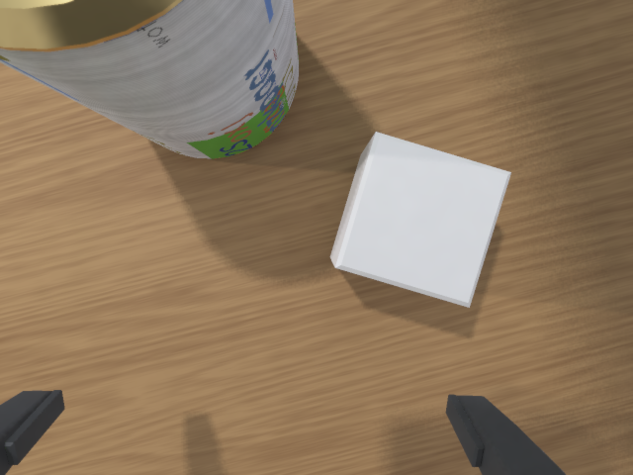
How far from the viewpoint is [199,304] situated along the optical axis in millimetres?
169

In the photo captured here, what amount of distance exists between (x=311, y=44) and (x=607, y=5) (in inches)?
4.94

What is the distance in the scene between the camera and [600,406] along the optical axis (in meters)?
0.171

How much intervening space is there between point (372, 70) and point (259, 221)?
0.260ft

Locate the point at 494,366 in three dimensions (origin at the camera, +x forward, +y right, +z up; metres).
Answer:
(0.171, 0.076, -0.056)

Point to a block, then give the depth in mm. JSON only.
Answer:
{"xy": [419, 219], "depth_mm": 124}

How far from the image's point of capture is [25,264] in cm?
16.9

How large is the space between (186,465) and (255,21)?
0.572 ft

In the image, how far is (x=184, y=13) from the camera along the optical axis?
0.065m

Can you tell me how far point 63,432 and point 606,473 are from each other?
0.236m

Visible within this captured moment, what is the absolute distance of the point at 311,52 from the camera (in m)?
0.166

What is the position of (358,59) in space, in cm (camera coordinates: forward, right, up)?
(16.6, 1.8, 7.5)

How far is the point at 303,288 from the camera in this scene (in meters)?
0.169

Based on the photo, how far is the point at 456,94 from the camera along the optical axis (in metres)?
0.167

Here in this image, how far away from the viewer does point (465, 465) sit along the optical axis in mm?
172
